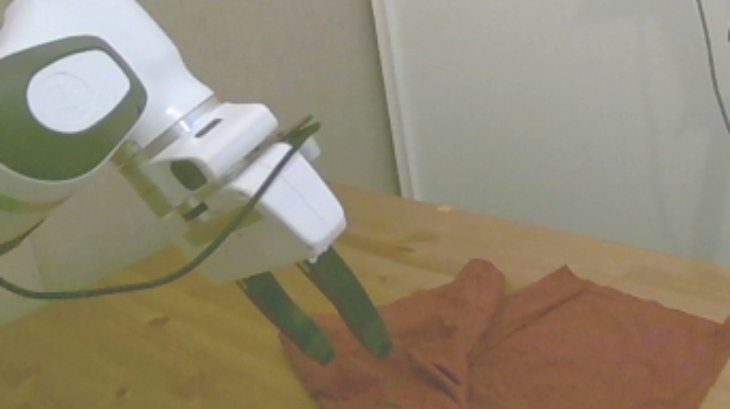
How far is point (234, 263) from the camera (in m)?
0.643
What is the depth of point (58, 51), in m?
0.510
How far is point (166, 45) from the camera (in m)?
0.605
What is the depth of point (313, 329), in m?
0.681
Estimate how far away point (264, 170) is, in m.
0.553
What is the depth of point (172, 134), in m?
0.581
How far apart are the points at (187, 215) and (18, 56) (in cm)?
17.0
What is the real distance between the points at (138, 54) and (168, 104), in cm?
4.1
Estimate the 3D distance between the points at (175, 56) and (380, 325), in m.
0.251
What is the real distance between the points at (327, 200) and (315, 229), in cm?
2.3
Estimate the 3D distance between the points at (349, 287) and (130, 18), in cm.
24.9
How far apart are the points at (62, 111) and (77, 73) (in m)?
0.030
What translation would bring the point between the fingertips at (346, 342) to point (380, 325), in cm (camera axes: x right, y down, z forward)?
2.9, -2.3, -3.2
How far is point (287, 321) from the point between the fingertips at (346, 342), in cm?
5.5
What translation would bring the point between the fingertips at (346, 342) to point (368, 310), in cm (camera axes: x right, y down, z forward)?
2.0, -3.5, -3.8
